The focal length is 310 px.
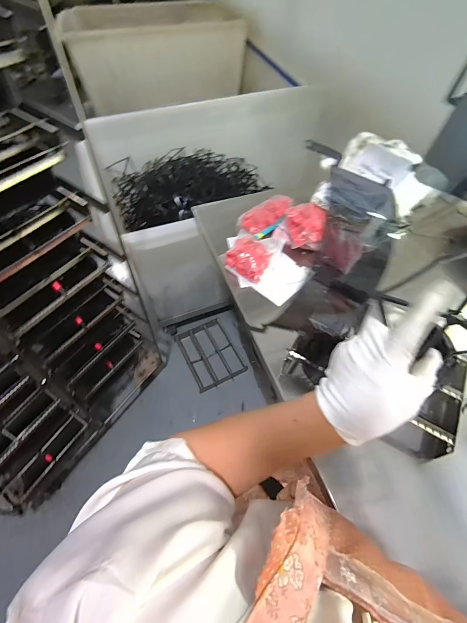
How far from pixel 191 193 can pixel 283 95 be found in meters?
0.890

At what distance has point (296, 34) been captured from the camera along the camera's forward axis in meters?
1.617

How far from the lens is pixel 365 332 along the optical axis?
0.954ft

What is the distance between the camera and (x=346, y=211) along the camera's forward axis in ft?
2.588

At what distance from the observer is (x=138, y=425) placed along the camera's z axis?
1339 mm

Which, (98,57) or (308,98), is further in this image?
(98,57)

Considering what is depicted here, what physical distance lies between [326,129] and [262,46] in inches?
30.33

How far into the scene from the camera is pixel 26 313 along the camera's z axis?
2.800 ft

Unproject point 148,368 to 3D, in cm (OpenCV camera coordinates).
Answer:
(-37.8, 25.4, 140.8)

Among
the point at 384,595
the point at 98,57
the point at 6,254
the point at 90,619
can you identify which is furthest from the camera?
the point at 98,57

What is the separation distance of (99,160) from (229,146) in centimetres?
63.3

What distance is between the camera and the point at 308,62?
5.507 feet

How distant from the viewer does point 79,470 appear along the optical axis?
120.5 cm

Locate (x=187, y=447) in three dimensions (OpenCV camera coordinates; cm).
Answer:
(-5.0, 14.8, 34.2)

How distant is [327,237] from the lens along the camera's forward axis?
31.02 inches

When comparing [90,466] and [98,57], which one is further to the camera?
[98,57]

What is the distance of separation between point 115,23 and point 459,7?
2064mm

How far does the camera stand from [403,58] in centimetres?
128.5

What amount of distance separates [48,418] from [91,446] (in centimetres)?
25.4

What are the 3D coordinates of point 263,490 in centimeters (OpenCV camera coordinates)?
(4.7, 28.8, 50.6)

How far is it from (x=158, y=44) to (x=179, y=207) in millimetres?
1649

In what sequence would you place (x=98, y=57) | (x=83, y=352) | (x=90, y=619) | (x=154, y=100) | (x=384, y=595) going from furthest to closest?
1. (x=154, y=100)
2. (x=98, y=57)
3. (x=83, y=352)
4. (x=384, y=595)
5. (x=90, y=619)

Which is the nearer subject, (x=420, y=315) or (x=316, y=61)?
(x=420, y=315)
